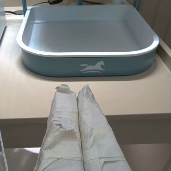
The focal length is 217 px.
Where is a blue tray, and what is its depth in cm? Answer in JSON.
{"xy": [88, 41], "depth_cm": 63.8}
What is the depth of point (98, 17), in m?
0.734
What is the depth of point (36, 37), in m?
0.666
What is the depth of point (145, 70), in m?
0.515
